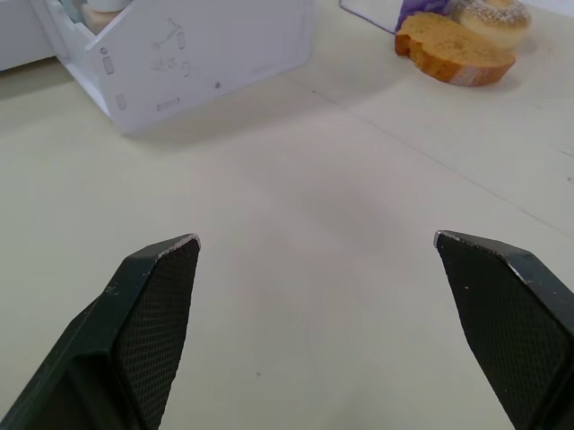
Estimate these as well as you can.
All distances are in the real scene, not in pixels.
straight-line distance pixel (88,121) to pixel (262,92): 5.6 inches
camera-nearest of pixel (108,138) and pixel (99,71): pixel (99,71)
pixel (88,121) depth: 10.7 inches
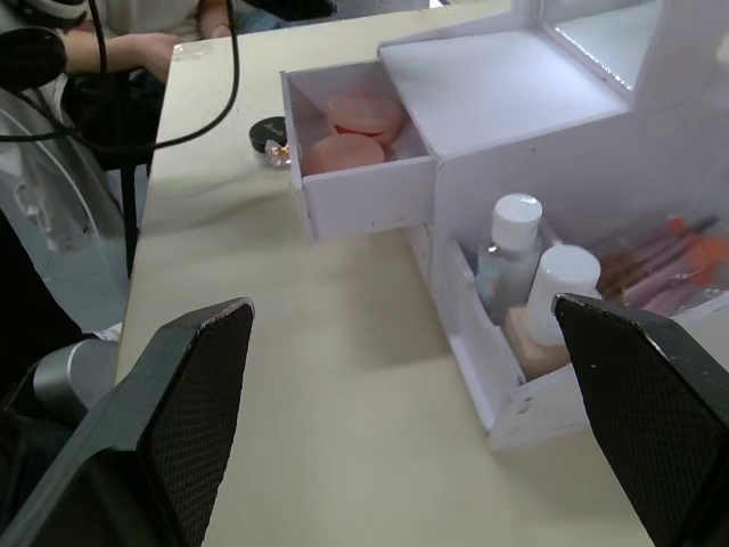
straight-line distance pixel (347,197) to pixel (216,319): 7.3 inches
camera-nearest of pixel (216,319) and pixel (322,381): pixel (216,319)
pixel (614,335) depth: 3.2 inches
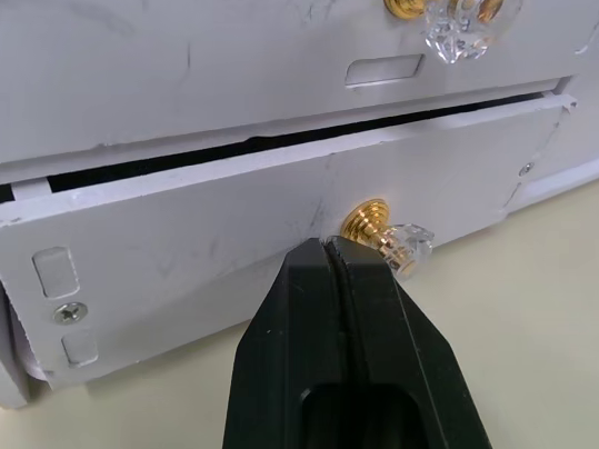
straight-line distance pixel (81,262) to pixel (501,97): 4.0 inches
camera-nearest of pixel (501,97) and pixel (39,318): pixel (39,318)
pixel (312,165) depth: 3.3 inches
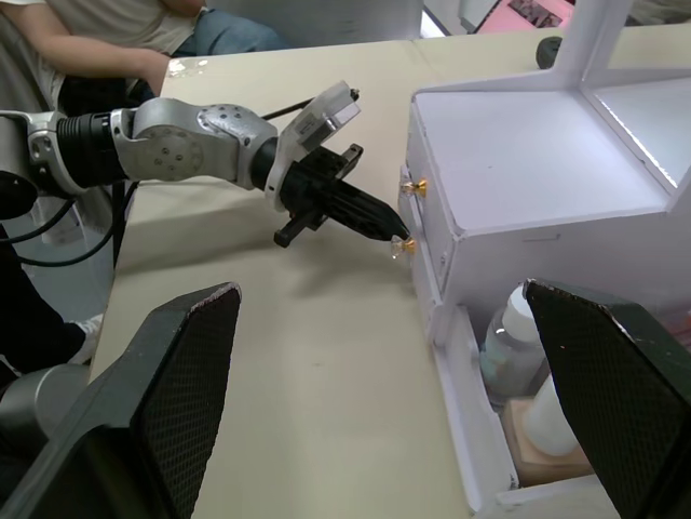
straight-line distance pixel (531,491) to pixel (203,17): 46.7 inches
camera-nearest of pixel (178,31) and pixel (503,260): pixel (503,260)
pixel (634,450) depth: 2.6 inches
